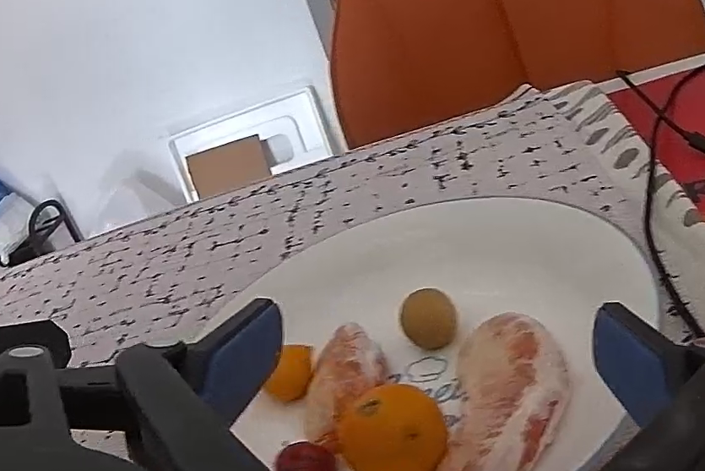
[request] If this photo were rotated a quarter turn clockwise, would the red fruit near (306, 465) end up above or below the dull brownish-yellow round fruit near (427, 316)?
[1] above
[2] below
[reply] [1]
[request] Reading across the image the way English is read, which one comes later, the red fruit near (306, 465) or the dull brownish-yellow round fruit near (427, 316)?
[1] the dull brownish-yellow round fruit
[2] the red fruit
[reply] [1]
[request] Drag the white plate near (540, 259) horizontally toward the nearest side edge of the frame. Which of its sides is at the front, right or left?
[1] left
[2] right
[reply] [2]
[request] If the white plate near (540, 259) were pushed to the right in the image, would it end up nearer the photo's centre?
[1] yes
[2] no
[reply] [2]
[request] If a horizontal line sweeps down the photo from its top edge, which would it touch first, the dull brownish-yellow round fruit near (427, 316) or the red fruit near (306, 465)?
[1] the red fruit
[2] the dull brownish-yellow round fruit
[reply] [2]
